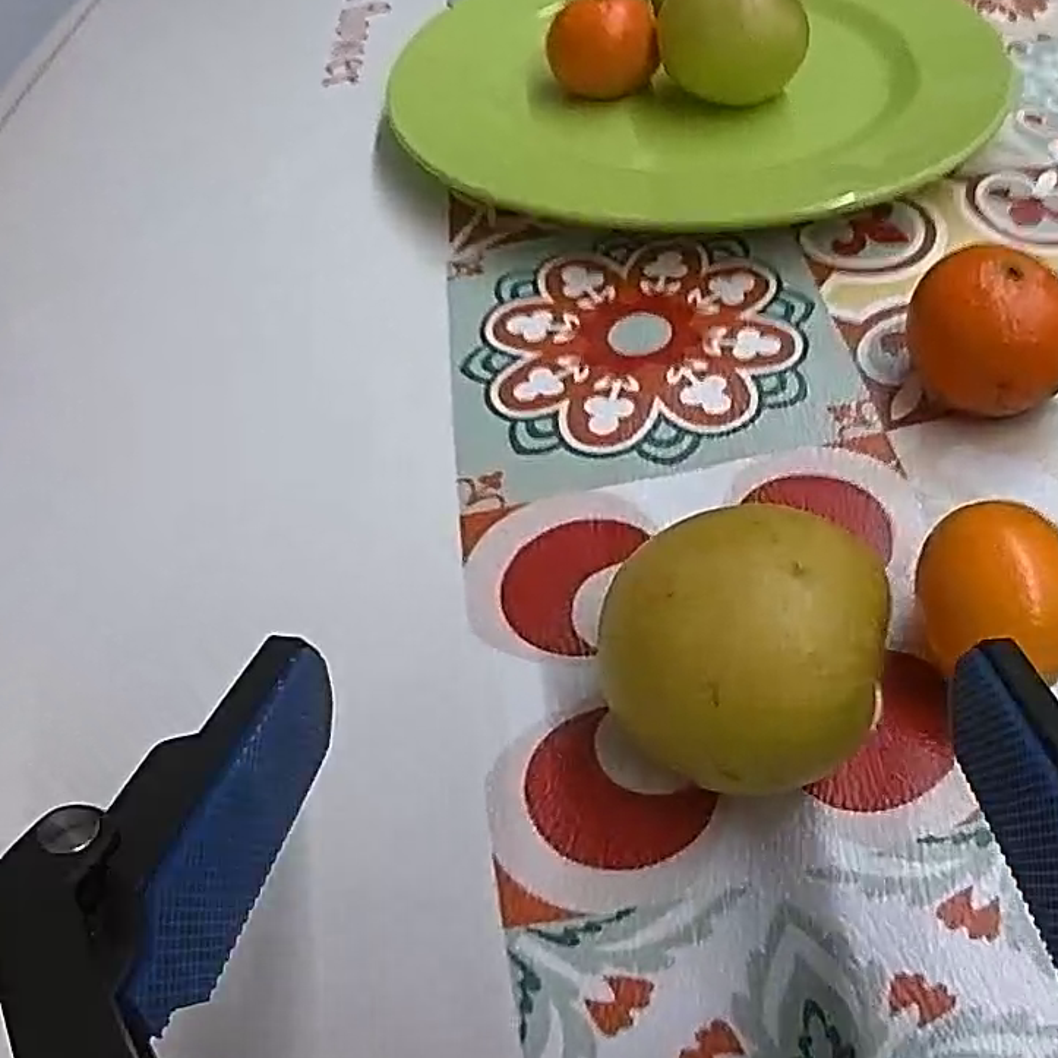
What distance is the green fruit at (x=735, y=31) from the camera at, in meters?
about 0.26 meters
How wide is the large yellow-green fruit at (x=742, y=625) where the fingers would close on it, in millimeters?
about 44 millimeters
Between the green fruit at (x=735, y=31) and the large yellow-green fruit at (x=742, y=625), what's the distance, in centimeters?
about 20 centimeters
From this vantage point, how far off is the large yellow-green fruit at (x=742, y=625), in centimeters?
about 13 centimeters
